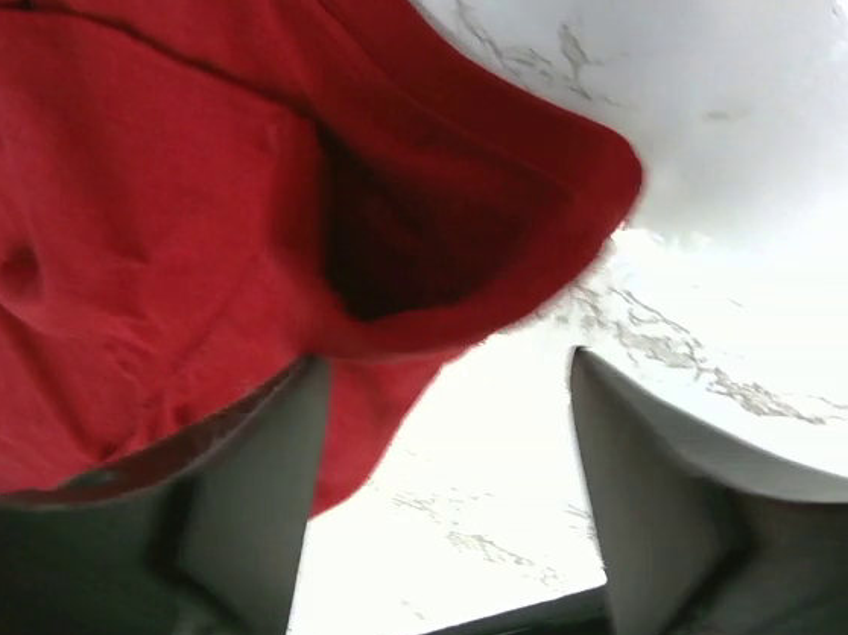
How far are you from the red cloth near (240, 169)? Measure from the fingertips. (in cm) About 10.7 cm
